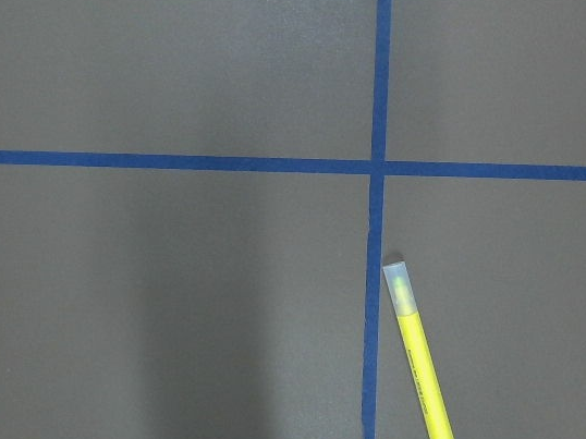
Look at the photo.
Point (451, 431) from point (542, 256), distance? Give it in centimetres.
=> 14 cm
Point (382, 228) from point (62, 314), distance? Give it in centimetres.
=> 24 cm
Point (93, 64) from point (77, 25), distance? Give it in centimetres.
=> 3 cm
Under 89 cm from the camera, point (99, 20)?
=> Yep
